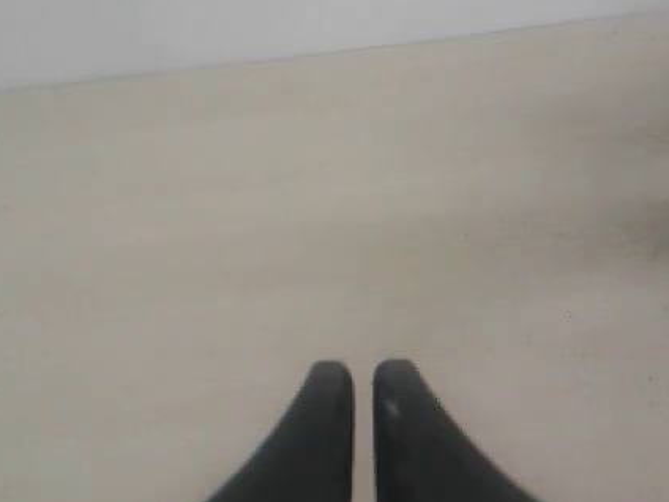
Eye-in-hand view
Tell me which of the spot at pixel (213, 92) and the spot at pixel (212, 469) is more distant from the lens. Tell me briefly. The spot at pixel (213, 92) is farther.
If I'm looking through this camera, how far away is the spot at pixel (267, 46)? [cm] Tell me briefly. Depth: 55.9cm.
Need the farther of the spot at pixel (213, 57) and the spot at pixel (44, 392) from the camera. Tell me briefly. My answer is the spot at pixel (213, 57).
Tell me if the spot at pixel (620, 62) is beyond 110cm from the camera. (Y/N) N.
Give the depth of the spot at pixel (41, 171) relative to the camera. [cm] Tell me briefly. Close to 48.4cm.
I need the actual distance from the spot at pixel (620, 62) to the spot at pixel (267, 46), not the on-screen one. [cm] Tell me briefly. approx 24.4cm
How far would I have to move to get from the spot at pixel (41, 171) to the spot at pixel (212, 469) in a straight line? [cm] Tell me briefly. 26.9cm or so.
